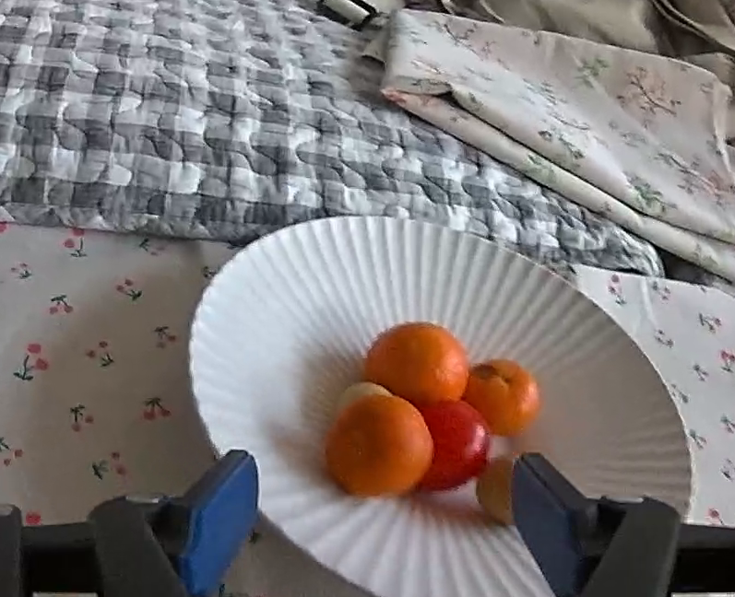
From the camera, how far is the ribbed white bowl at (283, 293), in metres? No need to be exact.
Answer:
0.30m
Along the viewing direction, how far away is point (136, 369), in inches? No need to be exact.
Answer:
11in
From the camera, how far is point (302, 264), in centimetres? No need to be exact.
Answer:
31cm
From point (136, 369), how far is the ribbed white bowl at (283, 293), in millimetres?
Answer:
71mm
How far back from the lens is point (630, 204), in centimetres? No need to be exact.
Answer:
45cm
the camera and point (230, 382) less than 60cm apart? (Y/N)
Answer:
Y
